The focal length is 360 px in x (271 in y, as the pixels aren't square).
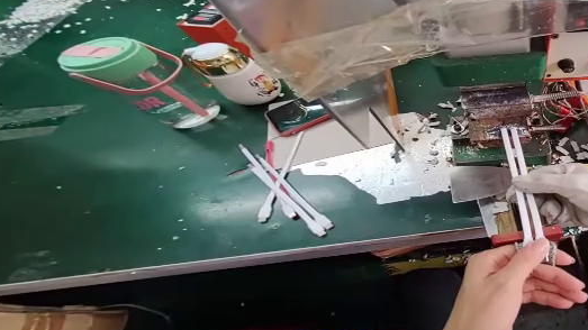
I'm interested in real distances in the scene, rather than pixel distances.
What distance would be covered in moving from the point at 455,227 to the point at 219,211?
30.0cm

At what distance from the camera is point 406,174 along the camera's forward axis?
1.600ft

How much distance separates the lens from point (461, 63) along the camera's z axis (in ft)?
0.88

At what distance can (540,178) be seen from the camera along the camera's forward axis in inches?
11.19

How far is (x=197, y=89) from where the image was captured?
0.71 m

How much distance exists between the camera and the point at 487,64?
0.26 meters

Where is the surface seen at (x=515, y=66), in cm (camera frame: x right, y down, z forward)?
(15.7, -10.5, 24.9)

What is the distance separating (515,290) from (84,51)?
0.63 metres

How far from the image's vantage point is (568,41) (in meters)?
0.22

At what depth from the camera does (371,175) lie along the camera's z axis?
514 millimetres

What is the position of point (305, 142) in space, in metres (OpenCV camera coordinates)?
(0.011, -0.043, 0.606)

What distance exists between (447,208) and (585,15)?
1.056ft

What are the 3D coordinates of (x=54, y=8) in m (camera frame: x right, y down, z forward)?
(-0.491, -0.493, 1.195)

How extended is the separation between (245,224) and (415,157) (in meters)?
0.22

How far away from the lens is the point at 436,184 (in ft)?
1.49

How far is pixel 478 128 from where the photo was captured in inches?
14.91
